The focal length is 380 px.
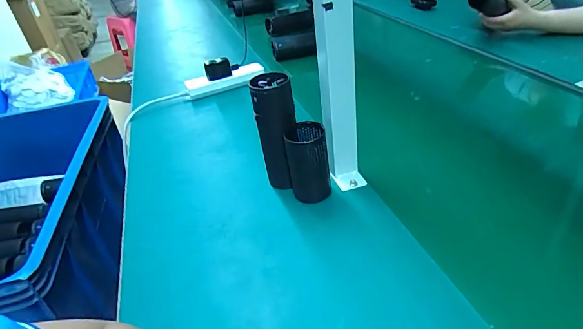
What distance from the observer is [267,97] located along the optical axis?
19.07 inches

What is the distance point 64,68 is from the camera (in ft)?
5.74

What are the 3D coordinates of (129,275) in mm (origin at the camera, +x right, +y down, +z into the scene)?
(-193, 133, 469)

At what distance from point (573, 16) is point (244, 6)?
1.15 metres

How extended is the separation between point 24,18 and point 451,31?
2.13 m

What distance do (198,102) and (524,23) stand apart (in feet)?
2.73

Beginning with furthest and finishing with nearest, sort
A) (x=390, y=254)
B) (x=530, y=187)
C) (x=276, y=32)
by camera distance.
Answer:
(x=276, y=32)
(x=530, y=187)
(x=390, y=254)

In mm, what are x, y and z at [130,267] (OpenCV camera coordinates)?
(-197, 127, 481)

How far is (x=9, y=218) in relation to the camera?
884 mm

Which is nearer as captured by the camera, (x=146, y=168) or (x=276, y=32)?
(x=146, y=168)

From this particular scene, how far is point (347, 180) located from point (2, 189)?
2.773 feet

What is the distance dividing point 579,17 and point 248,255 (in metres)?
0.98

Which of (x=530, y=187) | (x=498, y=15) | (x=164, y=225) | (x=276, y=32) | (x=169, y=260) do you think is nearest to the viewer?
(x=169, y=260)

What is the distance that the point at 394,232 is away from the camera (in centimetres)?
44.7

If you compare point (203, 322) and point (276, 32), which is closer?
point (203, 322)

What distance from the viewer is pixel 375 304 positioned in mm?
385

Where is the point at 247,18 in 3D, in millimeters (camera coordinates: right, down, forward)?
(-176, -585, 1542)

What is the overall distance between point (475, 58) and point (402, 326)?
2.971 ft

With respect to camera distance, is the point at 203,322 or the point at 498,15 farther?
the point at 498,15

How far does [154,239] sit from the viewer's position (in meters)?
0.52

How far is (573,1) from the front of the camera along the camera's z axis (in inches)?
40.53

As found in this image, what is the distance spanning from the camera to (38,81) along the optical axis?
167.2 centimetres

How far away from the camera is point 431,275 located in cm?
39.4
